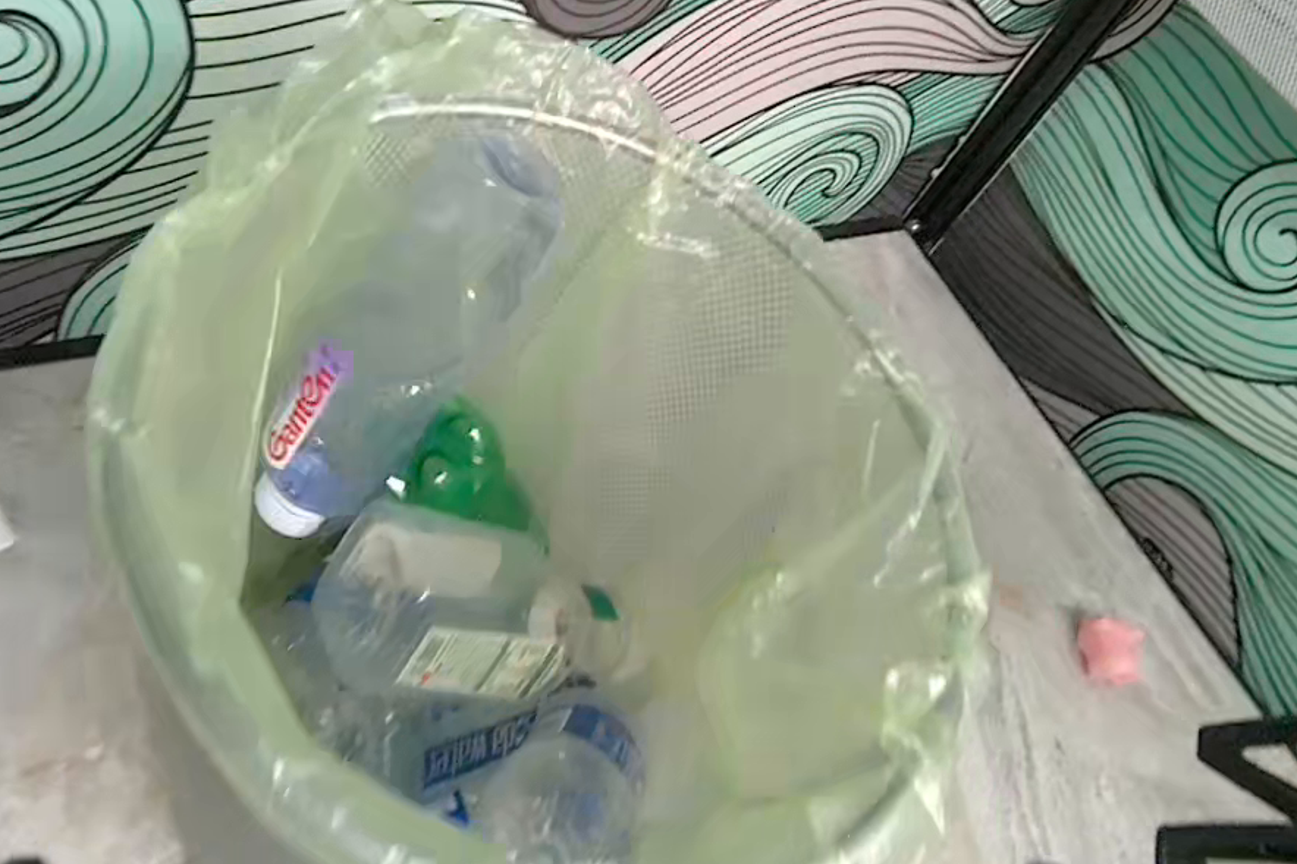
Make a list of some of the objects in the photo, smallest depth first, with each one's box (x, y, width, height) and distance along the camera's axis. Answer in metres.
- clear plastic bottle: [254, 133, 308, 404]; 0.395 m
- clear plastic bottle: [311, 500, 276, 203]; 0.404 m
- green plastic bottle: [386, 399, 152, 135]; 0.445 m
- pink crumpled paper: [1075, 616, 71, 72]; 0.652 m

